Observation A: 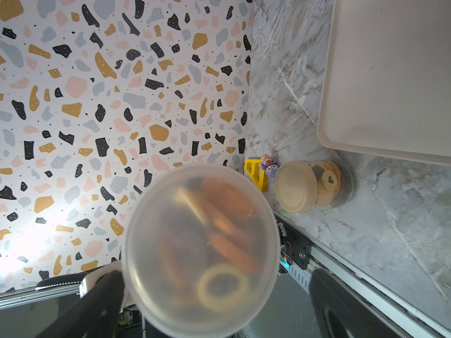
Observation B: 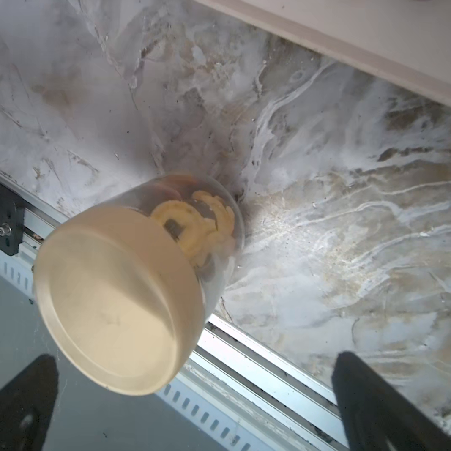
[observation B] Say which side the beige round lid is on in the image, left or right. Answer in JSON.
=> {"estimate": "left"}
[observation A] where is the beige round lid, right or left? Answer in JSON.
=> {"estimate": "right"}
